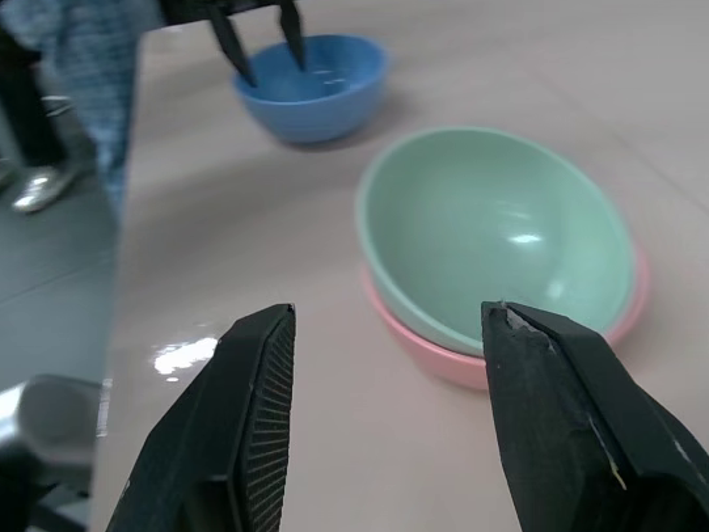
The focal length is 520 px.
**Question:** Order point (x=125, y=345) and point (x=74, y=437) by distance to the camera: which is closest? Format: JSON
**Answer:** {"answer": "point (x=125, y=345)"}

**Question:** For this image, determine the depth of point (x=131, y=198). Give it in cm. Format: JSON
**Answer:** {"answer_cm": 42}

**Question:** Is point (x=206, y=188) or is point (x=548, y=343) the farther one from the camera? Format: JSON
**Answer:** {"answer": "point (x=206, y=188)"}

**Question:** So how far away from us is point (x=539, y=237) in this picture (cm)? Format: JSON
**Answer:** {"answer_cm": 27}

**Question:** Taking depth into account, what's the distance between point (x=74, y=437) and point (x=125, y=345) (cm)? Format: JSON
**Answer:** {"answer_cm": 16}

**Question:** Depth estimate for point (x=510, y=475), please. Give it in cm. Format: JSON
**Answer:** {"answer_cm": 9}

